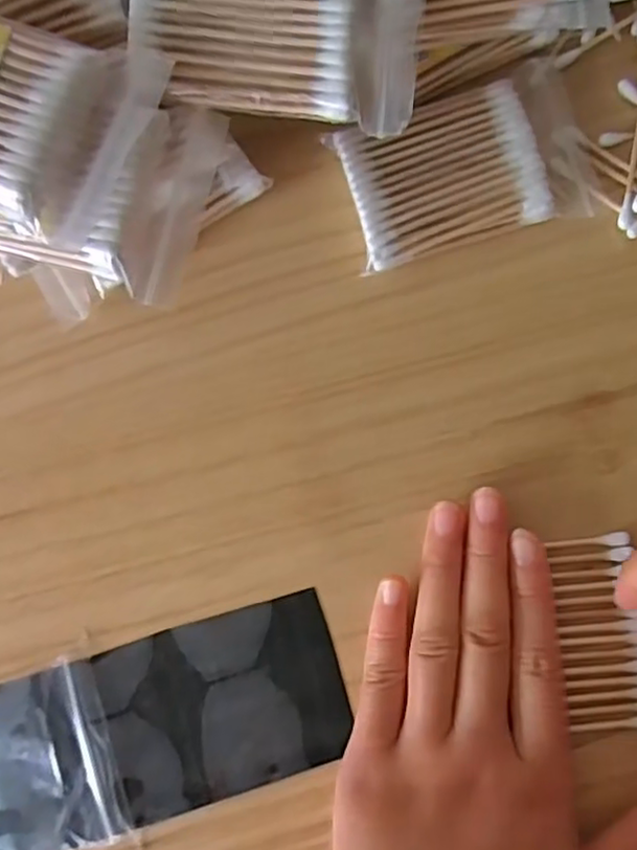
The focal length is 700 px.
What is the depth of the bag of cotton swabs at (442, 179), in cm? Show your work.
Edge pixels: (354, 205), (580, 133)
Physical size: about 9.0 cm
Size in the image = sqrt((580 - 354)^2 + (205 - 133)^2) = 237 px
Distance from the camera = focal length * physical size / size in the image = 700 * 9.0 / 237 = 26.6 cm
